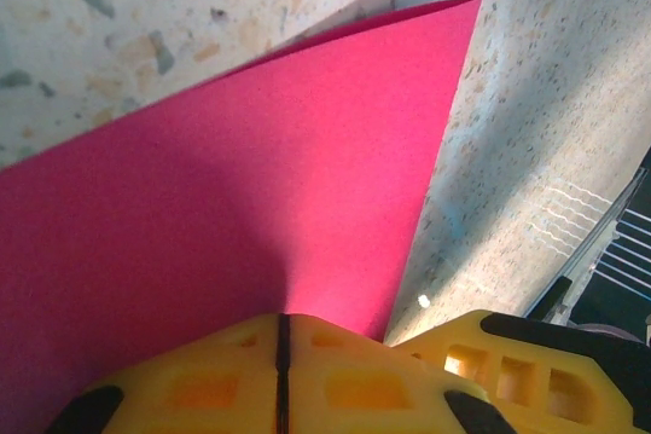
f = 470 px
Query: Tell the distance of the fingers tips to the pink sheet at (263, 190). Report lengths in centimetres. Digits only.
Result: 3.9
